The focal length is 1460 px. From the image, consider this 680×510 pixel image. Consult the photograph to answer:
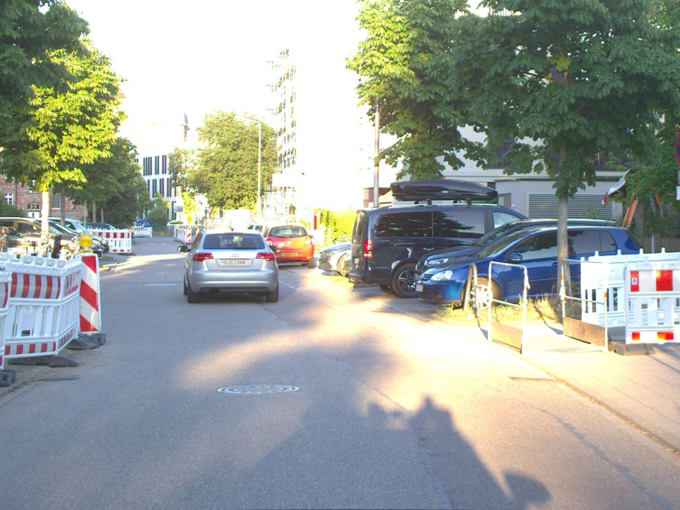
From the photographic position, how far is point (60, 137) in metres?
43.8

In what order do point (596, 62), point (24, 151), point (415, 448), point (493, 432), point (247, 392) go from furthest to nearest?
point (24, 151)
point (596, 62)
point (247, 392)
point (493, 432)
point (415, 448)

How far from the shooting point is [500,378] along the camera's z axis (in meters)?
15.3

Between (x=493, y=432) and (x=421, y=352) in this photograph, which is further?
(x=421, y=352)

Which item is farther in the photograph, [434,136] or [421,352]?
[434,136]

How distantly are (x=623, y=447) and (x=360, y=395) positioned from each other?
3.26 metres

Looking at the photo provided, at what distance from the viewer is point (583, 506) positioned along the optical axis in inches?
325

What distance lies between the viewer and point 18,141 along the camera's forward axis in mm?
44585

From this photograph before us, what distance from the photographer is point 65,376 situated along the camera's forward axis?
607 inches

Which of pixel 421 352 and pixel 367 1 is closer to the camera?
pixel 421 352

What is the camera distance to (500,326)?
2204cm

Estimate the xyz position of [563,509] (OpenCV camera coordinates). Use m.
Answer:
(1.25, 1.41, 8.11)

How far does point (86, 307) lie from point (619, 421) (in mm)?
8285

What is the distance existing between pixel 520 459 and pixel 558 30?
52.7 ft

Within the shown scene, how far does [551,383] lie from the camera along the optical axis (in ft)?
49.2

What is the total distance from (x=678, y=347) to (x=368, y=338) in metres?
4.21

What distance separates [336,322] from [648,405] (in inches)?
403

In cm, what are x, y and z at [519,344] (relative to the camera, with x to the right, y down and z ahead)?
(230, 114, 1865)

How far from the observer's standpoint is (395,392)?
13.7 metres

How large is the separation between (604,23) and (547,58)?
3.52 ft

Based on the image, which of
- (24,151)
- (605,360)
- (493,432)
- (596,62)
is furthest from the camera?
(24,151)

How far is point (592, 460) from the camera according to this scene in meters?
9.92

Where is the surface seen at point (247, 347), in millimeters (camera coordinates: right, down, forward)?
(-1168, 1157, 18467)
